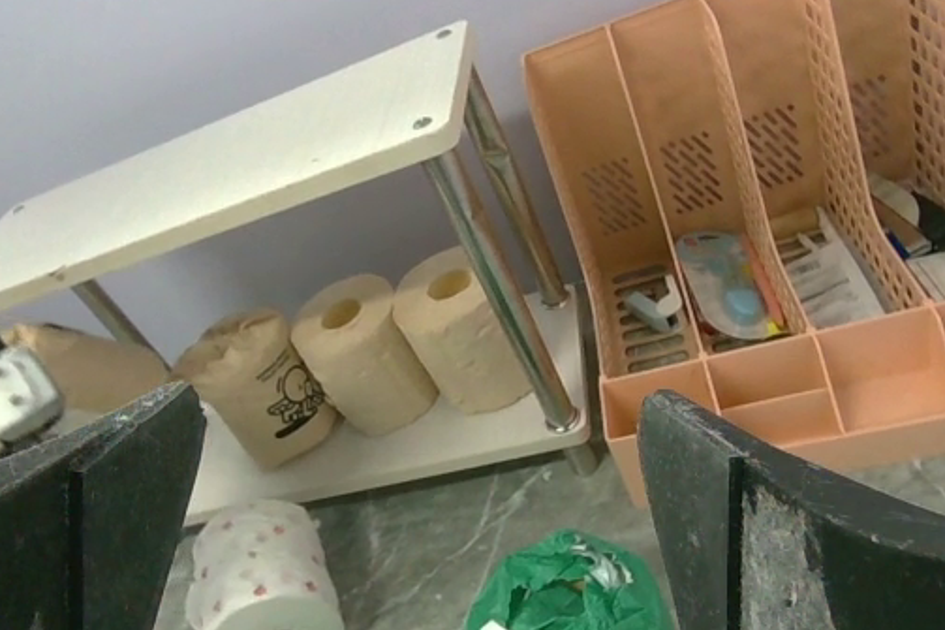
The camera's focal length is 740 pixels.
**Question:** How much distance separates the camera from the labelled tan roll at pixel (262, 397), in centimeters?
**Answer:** 65.3 centimeters

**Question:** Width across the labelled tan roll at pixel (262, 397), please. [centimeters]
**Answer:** 8.9 centimeters

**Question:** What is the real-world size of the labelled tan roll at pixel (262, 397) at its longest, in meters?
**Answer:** 0.150 meters

